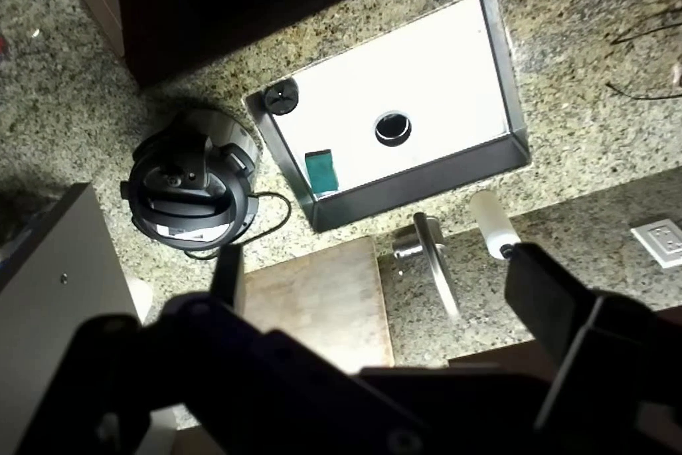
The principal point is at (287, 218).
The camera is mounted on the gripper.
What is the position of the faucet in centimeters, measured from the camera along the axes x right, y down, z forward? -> 25.1, 7.7, 83.4
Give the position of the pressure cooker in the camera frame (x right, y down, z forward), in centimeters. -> -18.2, -4.8, 86.0
